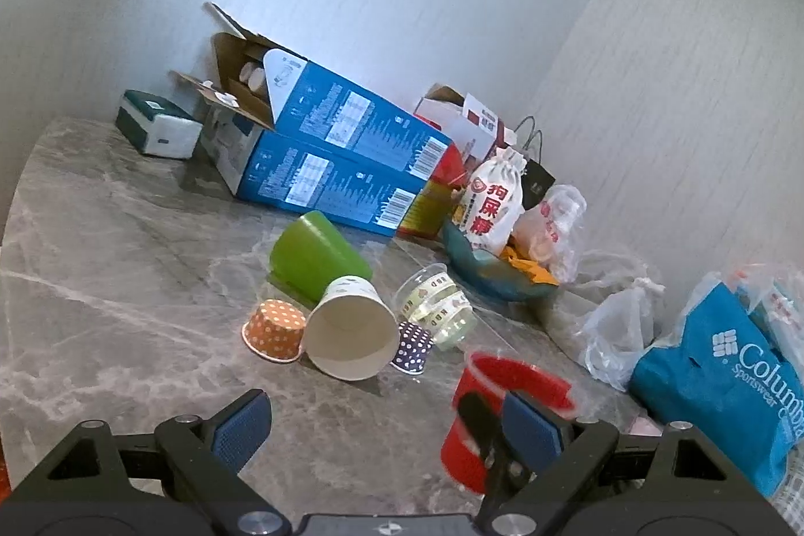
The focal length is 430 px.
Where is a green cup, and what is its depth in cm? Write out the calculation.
Location: (310, 254)
Opposite edges: (291, 286), (344, 239)
Size in pixels = √((344 - 291)² + (286 - 239)²) = 71 px
Real size ≈ 6.7 cm
Distance = focal length · real size / size in pixels = 430 · 6.7 / 71 = 40.6 cm
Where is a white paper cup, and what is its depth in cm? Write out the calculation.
Location: (351, 332)
Opposite edges: (327, 373), (378, 294)
Size in pixels = √((378 - 327)² + (373 - 294)²) = 94 px
Real size ≈ 7.3 cm
Distance = focal length · real size / size in pixels = 430 · 7.3 / 94 = 33.4 cm
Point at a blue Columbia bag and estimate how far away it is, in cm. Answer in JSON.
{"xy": [723, 381], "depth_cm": 54.8}
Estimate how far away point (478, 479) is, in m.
0.22
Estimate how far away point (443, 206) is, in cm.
83.1
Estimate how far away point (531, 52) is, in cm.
101.5
